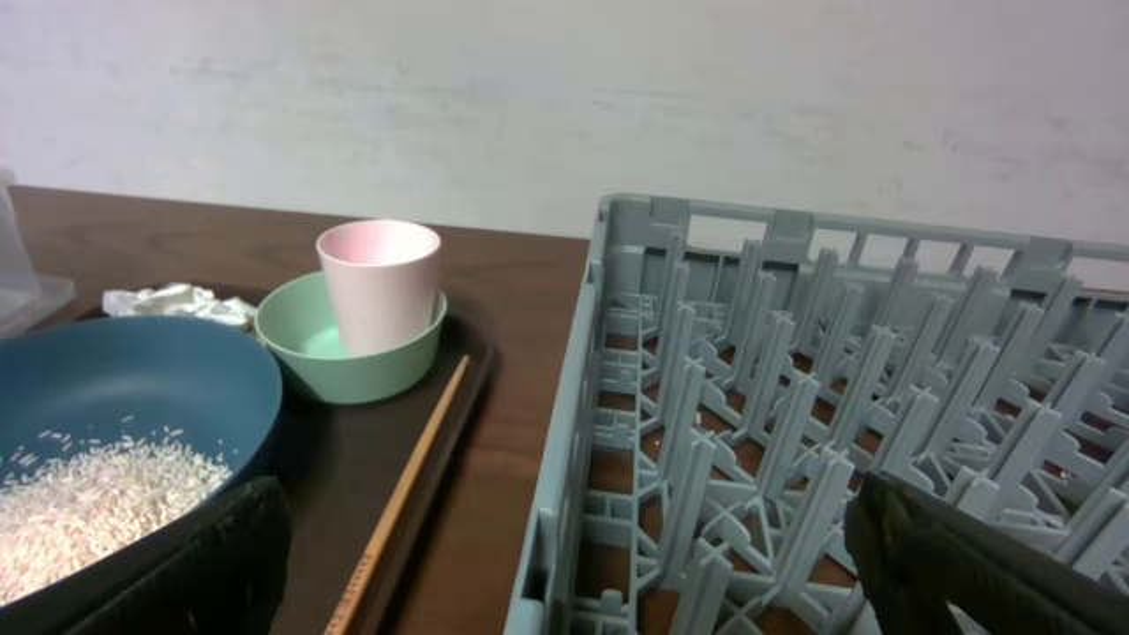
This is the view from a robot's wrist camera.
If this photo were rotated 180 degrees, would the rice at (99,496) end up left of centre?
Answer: no
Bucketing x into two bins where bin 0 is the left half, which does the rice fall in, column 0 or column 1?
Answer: column 0
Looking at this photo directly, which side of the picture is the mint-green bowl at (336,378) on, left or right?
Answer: left
